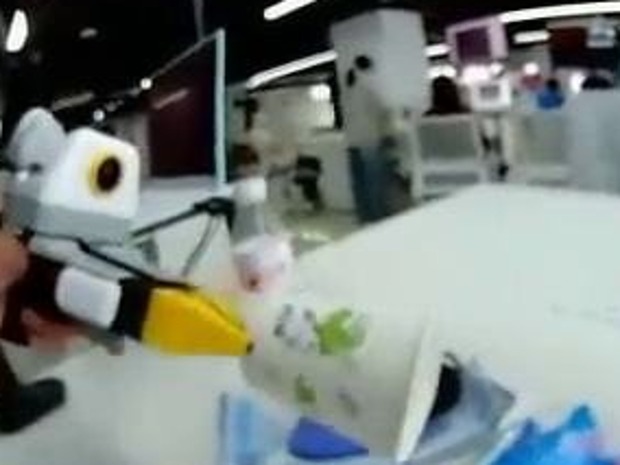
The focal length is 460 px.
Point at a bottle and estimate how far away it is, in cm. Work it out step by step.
Location: (263, 252)
Edge pixels: (231, 241), (284, 227)
Span in the image = sqrt((284 - 231)^2 + (241 - 227)^2) = 55 px
Real span ≈ 5.6 cm
Distance from the camera = focal length * real span / span in the image = 460 * 5.6 / 55 = 46.8 cm
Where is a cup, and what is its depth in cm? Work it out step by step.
Location: (354, 367)
Edge pixels: (322, 422), (351, 306)
Span in the image = sqrt((351 - 322)^2 + (422 - 306)^2) = 120 px
Real span ≈ 5.2 cm
Distance from the camera = focal length * real span / span in the image = 460 * 5.2 / 120 = 19.9 cm
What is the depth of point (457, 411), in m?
0.323
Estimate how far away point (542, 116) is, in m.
2.139
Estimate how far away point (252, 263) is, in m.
0.464
